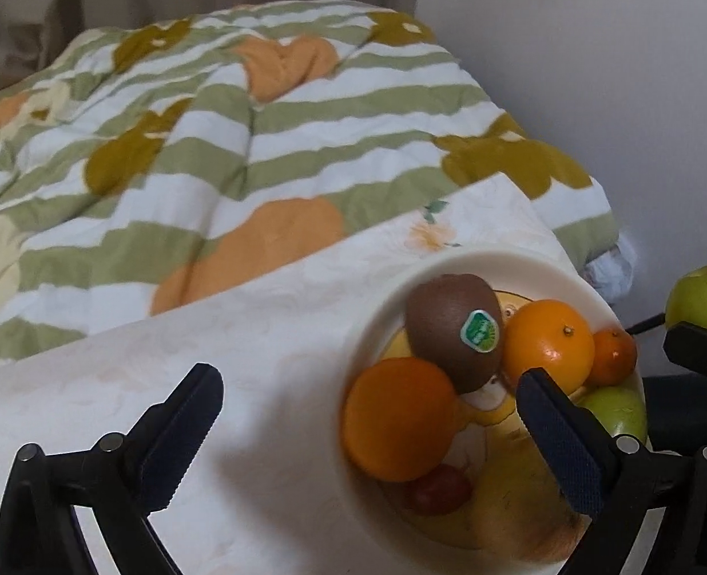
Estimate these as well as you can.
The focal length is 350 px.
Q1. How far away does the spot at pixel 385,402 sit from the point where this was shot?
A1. Close to 137 mm.

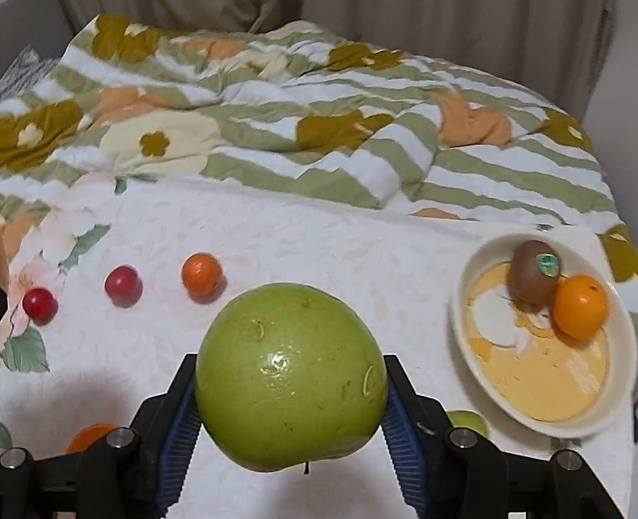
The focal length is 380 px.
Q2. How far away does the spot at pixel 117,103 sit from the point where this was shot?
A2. Close to 800 mm.

